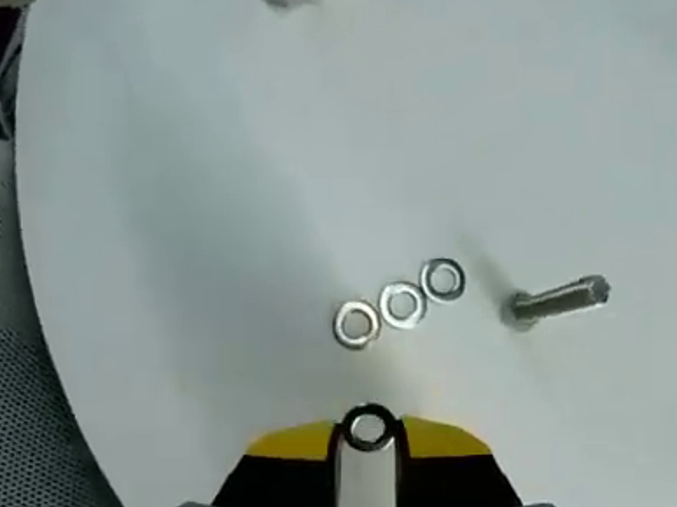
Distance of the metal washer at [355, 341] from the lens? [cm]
14.5

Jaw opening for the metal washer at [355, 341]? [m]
0.019

